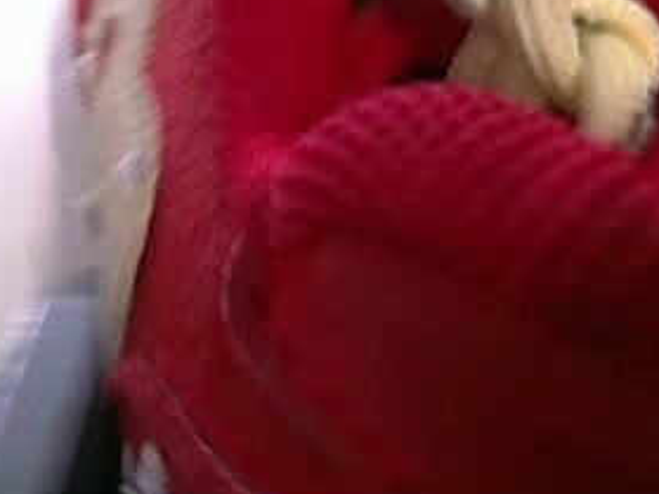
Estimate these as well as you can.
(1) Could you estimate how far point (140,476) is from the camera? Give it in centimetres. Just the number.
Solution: 6.8
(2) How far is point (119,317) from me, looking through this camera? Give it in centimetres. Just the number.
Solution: 7.4
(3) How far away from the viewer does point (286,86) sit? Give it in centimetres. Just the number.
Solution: 7.0
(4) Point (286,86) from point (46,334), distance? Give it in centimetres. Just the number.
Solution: 2.8
